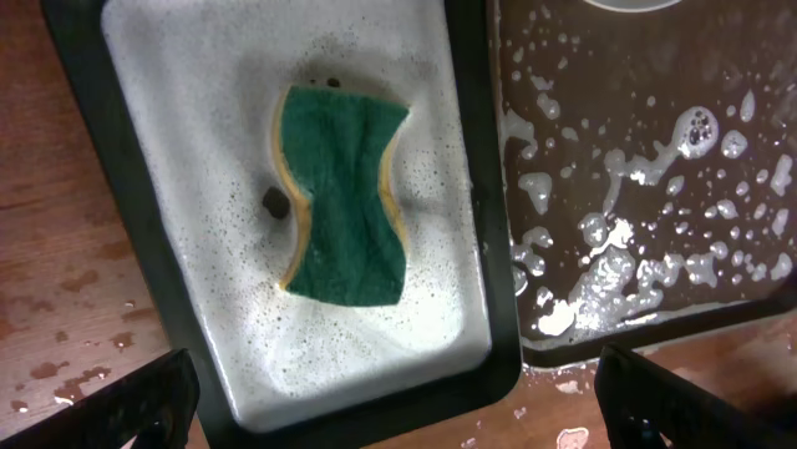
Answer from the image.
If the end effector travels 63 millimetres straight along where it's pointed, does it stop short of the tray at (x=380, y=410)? Yes
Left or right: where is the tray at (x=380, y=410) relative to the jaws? Left for the tray at (x=380, y=410).
